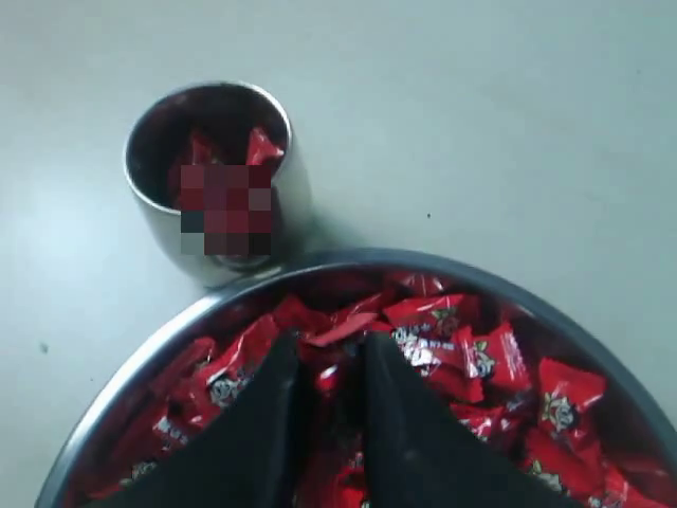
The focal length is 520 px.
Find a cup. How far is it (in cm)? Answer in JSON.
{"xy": [224, 110], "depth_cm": 22.9}
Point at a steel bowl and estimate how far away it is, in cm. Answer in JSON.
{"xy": [633, 423], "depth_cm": 19.1}
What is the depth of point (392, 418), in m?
0.081
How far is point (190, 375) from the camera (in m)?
0.209
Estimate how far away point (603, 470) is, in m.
0.192
